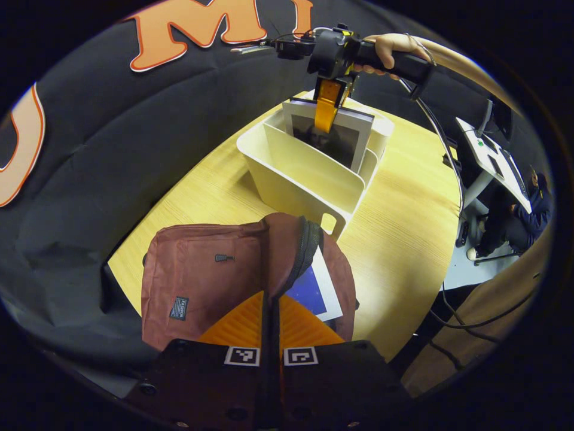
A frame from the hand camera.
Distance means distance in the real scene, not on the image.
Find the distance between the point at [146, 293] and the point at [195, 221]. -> 0.25 metres
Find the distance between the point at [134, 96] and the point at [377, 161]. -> 0.51 metres
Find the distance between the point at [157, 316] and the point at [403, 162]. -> 0.77 metres
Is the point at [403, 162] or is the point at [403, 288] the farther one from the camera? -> the point at [403, 162]
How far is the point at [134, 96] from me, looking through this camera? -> 0.20 metres
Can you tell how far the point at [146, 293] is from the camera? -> 0.25 metres
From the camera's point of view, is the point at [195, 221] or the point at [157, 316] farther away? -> the point at [195, 221]
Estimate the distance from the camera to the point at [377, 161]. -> 0.35 metres
